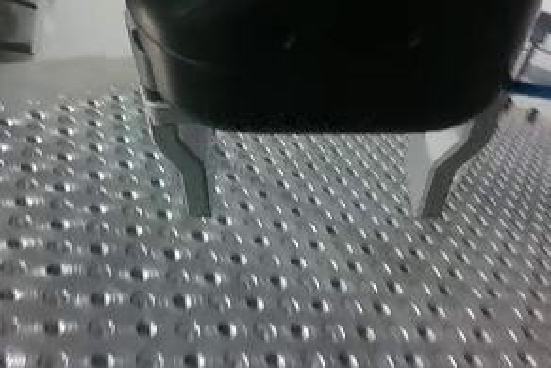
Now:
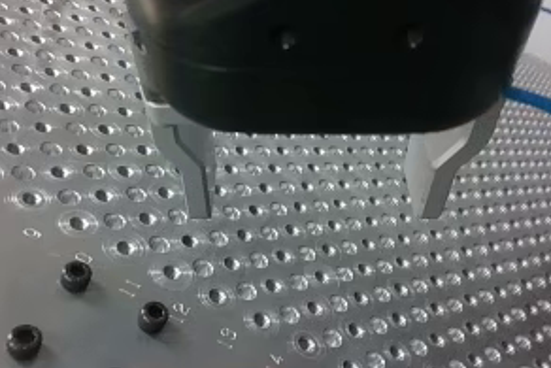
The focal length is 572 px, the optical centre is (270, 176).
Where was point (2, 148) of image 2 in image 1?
[84, 364]
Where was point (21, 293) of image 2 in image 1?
out of view
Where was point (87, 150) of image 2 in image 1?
[198, 365]
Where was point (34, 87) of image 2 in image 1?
[146, 275]
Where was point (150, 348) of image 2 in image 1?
out of view
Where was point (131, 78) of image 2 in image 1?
[268, 259]
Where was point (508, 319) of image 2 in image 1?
out of view
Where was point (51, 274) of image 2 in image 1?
out of view
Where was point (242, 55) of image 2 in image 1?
on the gripper
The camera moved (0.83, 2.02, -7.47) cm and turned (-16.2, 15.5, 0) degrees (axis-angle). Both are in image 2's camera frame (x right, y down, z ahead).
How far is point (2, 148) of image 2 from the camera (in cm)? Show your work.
In image 1: (84, 364)
Lens distortion: small
Corrected for the turn = (84, 364) rotated by (16.2, -15.5, 0) degrees = (-93, 208)
Shift in x = -93 − 2 = -95 px
Pixels from centre = -93 − 270 = -363 px
Depth = (focal length × move right − pixels from centre × move ahead) ÷ shift = (572 × 0.83 − (-363) × (-7.47)) ÷ (-95) = (474.76 − 2711.61) ÷ (-95) = -2236.85 ÷ (-95) = 23.5 cm
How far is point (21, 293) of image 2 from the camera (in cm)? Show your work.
In image 1: out of view, so can't triangulate
Estimated depth ≈ 18.9 cm
